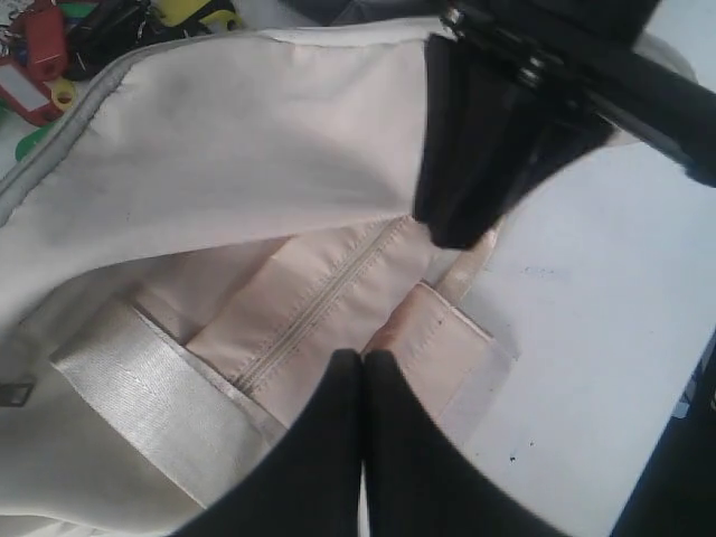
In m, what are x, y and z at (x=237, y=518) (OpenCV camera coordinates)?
(-0.013, 0.030, 0.061)

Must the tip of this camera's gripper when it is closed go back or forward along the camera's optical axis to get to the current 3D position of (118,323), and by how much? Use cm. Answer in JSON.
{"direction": "forward", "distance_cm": 11.6}

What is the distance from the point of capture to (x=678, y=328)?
40.2cm

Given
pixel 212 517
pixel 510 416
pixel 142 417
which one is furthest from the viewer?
pixel 510 416

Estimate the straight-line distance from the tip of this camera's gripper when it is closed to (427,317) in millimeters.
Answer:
221

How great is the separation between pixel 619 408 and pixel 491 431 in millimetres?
92

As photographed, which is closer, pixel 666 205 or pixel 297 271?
pixel 297 271

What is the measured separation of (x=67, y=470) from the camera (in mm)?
230

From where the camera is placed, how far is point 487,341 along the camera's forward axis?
1.203ft

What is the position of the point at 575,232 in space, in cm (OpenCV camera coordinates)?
(16.5, -0.9, 41.7)

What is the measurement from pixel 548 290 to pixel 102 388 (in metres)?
0.298

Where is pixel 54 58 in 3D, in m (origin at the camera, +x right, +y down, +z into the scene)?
(-0.170, -0.104, 0.313)

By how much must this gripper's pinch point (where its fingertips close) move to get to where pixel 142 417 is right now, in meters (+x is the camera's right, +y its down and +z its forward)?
(-0.089, 0.039, 0.108)

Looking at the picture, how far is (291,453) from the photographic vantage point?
0.253ft

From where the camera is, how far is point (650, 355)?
39.3cm

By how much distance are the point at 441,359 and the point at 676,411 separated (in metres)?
0.178

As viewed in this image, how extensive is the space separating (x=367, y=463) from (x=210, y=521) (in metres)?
0.036

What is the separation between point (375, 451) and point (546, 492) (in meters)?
0.320

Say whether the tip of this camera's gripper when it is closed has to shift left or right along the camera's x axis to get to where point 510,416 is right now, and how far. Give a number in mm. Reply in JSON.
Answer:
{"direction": "right", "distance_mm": 100}

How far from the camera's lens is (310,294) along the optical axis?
27.8 centimetres

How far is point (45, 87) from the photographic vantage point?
309 millimetres

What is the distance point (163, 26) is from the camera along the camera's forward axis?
333 mm

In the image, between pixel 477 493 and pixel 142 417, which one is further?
pixel 142 417

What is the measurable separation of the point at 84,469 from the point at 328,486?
20.8cm

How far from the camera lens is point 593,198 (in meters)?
0.429

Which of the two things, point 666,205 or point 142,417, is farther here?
point 666,205

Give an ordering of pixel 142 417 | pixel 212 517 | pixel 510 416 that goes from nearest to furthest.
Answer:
pixel 212 517
pixel 142 417
pixel 510 416
